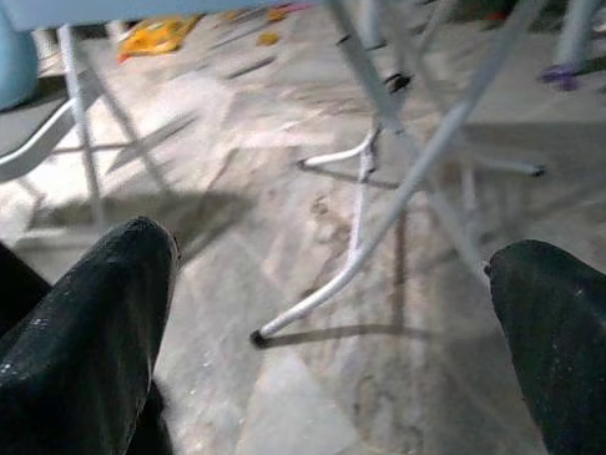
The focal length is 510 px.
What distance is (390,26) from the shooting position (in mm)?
886

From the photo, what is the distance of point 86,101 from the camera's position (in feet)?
3.283

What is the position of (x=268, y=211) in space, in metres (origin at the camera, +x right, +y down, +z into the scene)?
(-0.085, -0.038, 1.247)

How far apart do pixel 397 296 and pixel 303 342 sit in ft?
0.685

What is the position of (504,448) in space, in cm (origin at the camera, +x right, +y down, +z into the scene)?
(31.3, 34.3, 78.3)

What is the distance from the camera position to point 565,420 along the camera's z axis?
7.7 cm

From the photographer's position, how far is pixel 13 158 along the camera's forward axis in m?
0.847

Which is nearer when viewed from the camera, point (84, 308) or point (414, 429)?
point (84, 308)

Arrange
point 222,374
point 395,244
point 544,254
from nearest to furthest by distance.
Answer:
point 544,254 < point 222,374 < point 395,244

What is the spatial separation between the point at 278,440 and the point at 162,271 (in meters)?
0.843

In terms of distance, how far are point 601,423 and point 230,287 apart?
41.52 inches

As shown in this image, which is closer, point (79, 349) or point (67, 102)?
point (79, 349)

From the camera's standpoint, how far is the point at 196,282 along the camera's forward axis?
3.688ft

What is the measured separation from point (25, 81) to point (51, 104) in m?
0.062

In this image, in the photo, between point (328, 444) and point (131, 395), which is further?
point (328, 444)

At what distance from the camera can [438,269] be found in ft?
3.411

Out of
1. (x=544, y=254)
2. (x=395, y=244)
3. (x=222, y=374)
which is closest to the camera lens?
(x=544, y=254)

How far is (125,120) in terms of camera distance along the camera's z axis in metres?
1.156

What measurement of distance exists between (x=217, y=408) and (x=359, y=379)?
0.263 meters

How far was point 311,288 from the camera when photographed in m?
1.062

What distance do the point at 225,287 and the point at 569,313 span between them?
1.052 metres

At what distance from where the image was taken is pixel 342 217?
119.4cm

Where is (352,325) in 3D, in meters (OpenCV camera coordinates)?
(0.095, 0.192, 0.982)
